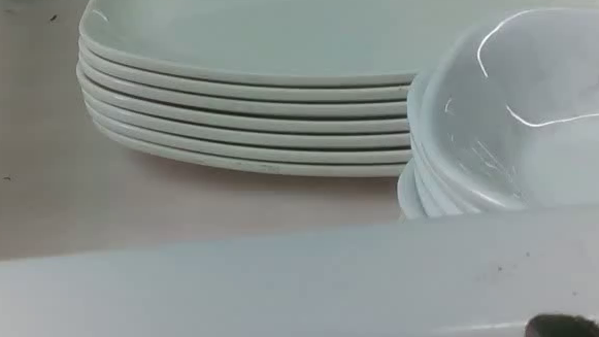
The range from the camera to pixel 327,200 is 40 centimetres.
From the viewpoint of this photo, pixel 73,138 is 45 centimetres away.
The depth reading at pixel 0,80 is 50 centimetres.
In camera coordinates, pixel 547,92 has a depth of 28 centimetres.
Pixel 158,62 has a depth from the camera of 37 centimetres.
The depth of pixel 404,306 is 14 centimetres.
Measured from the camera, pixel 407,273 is 14 centimetres away.
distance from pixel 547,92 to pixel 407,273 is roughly 16 centimetres
